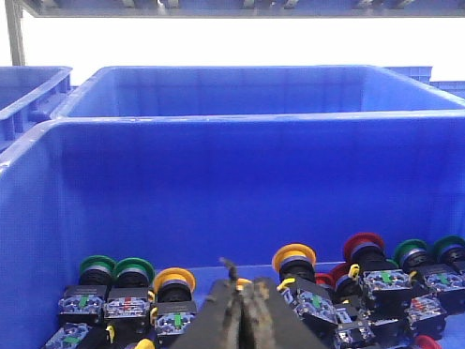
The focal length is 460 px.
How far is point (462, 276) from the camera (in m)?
0.426
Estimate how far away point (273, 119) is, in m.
0.418
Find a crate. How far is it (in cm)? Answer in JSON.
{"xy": [119, 91], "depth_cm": 68.3}
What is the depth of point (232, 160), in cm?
42.8
